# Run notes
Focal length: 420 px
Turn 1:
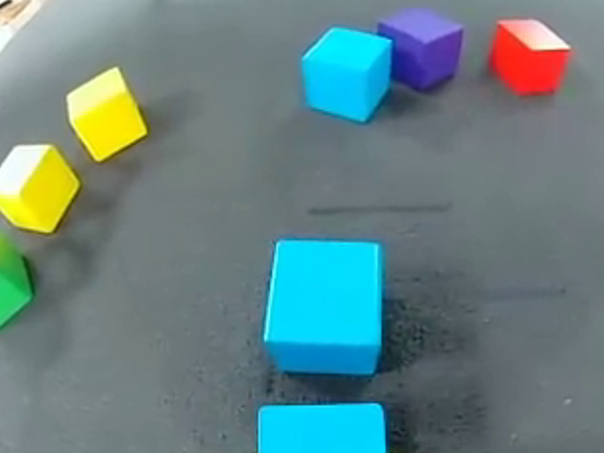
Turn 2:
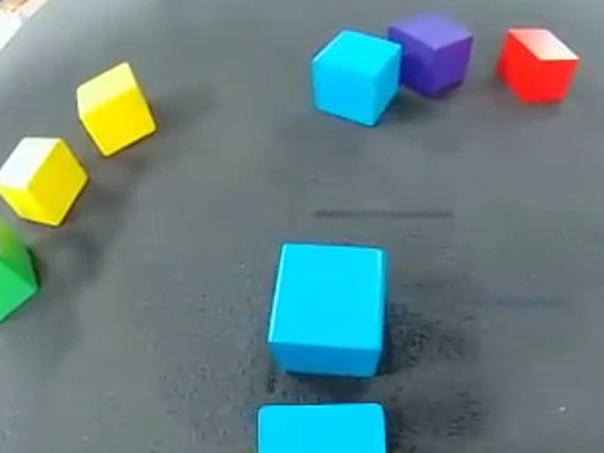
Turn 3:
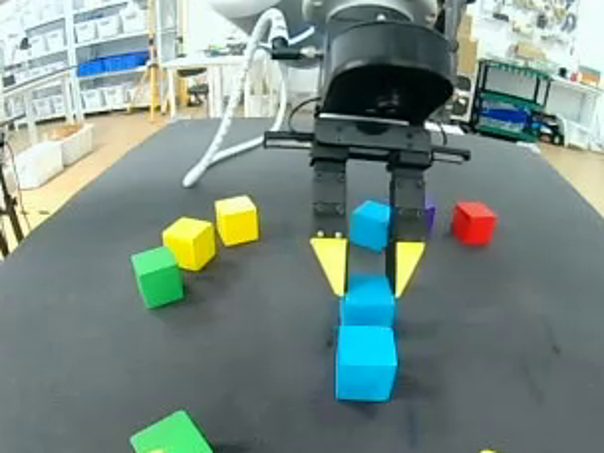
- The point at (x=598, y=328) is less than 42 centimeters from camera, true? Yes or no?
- Yes
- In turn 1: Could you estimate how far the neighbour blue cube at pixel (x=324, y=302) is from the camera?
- The neighbour blue cube at pixel (x=324, y=302) has a depth from the camera of 10.6 centimeters.
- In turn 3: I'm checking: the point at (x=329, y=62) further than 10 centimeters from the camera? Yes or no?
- Yes
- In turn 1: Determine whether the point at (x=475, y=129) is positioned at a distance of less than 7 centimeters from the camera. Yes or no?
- No
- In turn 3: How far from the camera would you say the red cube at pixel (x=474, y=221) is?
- The estimated depth of the red cube at pixel (x=474, y=221) from the camera is 36.2 centimeters.
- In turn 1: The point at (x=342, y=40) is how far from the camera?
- In camera coordinates, the point at (x=342, y=40) has a depth of 17.8 centimeters.
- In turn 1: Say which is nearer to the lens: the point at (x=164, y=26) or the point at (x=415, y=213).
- Looking at the point at (x=164, y=26) and the point at (x=415, y=213), what sits nearer the lens is the point at (x=415, y=213).
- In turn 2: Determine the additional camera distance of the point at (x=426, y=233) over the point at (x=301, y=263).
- Measured from the camera, the point at (x=426, y=233) sits behind the point at (x=301, y=263) by 3.6 centimeters.
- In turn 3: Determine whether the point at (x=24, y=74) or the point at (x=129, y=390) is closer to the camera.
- Weighing the point at (x=24, y=74) against the point at (x=129, y=390) for camera distance, the nearer is the point at (x=129, y=390).
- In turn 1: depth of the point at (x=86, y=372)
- The camera sees the point at (x=86, y=372) at a depth of 13.3 centimeters.
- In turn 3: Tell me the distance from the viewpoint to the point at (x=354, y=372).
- Along the camera's viewing axis, the point at (x=354, y=372) is 20.6 centimeters out.
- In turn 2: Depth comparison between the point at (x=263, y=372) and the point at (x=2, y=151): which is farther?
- Of the point at (x=263, y=372) and the point at (x=2, y=151), the camera is farther from the point at (x=2, y=151).
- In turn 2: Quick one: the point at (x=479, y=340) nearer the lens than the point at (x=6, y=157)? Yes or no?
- Yes
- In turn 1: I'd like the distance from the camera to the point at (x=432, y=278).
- The point at (x=432, y=278) has a depth from the camera of 13.9 centimeters.
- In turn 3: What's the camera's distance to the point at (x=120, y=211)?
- From the lens, the point at (x=120, y=211) is about 42.7 centimeters away.
